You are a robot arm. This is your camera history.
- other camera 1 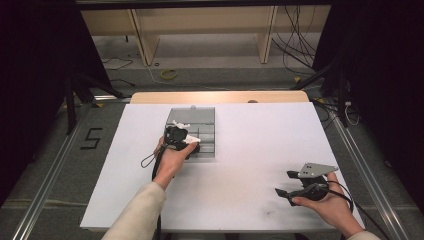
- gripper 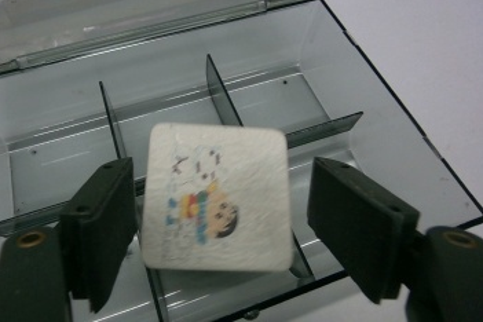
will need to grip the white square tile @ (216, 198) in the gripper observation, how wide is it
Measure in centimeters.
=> 4.5 centimetres.
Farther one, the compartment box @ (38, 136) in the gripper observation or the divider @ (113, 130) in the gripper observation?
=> The compartment box.
